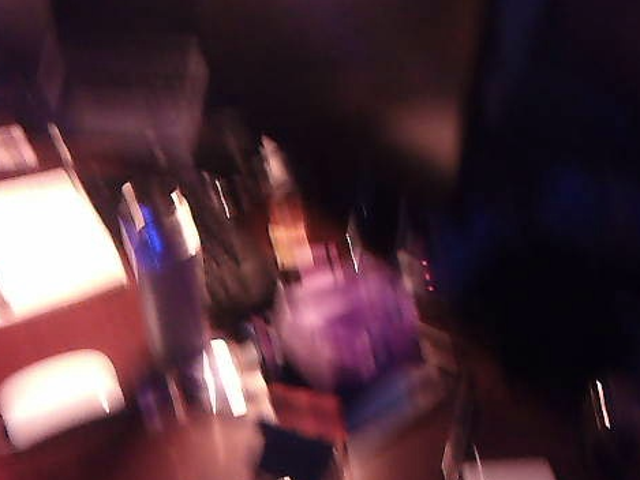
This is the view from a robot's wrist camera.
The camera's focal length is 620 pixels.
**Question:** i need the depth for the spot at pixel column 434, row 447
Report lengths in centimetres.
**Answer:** approx. 61.1 centimetres

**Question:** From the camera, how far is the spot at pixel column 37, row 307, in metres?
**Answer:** approx. 0.784 metres

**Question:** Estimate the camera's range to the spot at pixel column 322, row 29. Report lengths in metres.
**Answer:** approx. 0.784 metres

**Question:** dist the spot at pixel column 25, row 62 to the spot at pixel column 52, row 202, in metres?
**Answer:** approx. 0.424 metres

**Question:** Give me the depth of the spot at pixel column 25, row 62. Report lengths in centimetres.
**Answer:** approx. 126.3 centimetres

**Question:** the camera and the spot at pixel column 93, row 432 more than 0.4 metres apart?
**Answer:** yes

